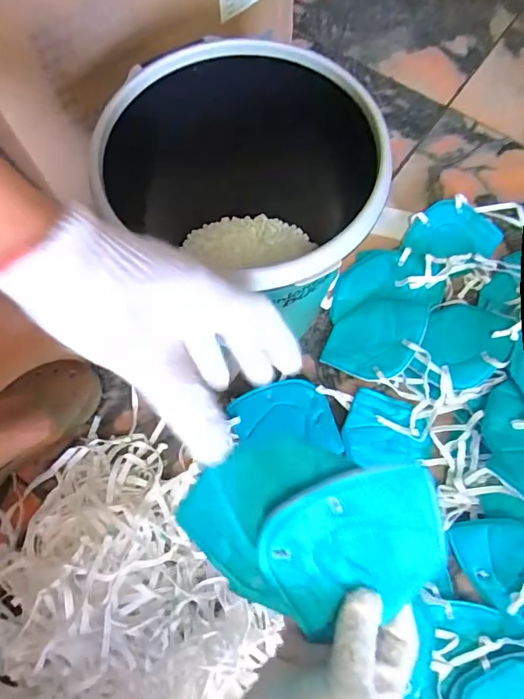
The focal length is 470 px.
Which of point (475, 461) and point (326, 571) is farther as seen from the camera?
point (475, 461)

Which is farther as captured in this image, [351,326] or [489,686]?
[351,326]

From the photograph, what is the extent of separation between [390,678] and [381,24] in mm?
896

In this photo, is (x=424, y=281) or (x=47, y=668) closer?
(x=47, y=668)

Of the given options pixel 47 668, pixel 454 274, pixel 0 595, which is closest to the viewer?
pixel 47 668

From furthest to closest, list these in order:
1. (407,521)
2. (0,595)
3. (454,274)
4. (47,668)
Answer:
(454,274), (0,595), (47,668), (407,521)

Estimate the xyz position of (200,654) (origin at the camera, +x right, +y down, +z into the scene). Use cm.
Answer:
(-6.0, 29.6, 45.6)

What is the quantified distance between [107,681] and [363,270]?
0.532 m

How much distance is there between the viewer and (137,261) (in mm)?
216

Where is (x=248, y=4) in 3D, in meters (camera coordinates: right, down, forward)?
(-0.015, -0.400, 0.546)

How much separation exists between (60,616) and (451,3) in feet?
3.395

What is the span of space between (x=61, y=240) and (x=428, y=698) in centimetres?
52.5

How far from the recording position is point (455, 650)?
1.535ft

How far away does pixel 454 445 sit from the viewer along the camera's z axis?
53.5 centimetres

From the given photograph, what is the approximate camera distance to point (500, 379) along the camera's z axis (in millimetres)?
532

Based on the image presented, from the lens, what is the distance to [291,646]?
0.323 meters

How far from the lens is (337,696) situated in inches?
10.42

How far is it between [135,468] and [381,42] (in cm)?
76.3

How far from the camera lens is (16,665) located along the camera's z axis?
0.448 metres

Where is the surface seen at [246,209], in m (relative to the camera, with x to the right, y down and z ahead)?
(-0.021, -0.182, 0.613)

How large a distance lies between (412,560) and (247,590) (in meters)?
0.115

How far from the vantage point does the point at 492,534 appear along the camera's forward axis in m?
0.486

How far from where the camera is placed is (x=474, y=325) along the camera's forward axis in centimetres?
55.8
